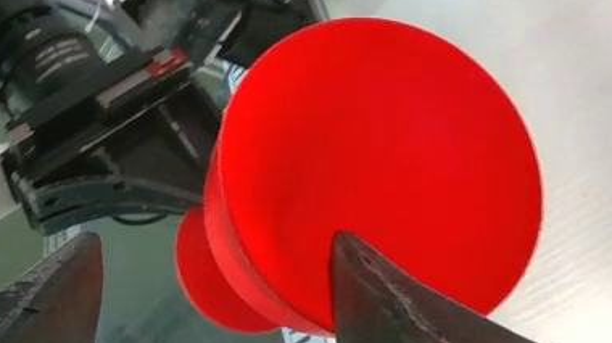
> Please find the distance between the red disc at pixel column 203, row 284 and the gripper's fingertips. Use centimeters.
approx. 15.4cm
